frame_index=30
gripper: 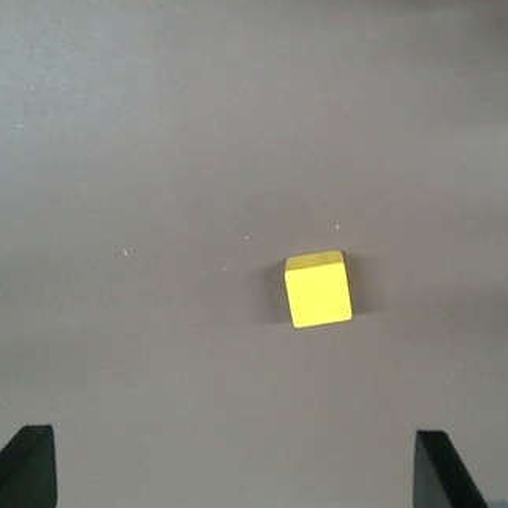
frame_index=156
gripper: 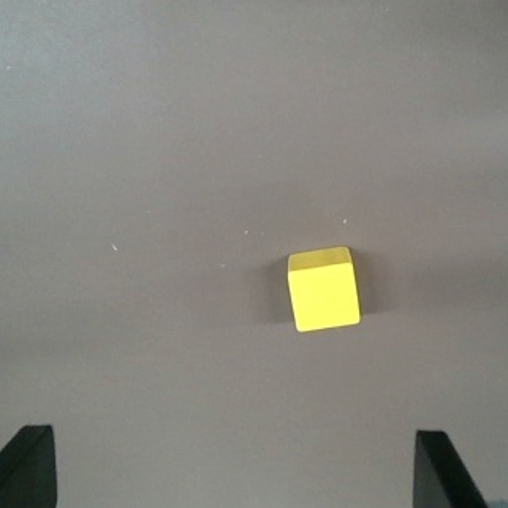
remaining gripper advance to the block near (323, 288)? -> Around 11.5 in forward.
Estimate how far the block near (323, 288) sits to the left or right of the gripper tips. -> 1.8 in right.
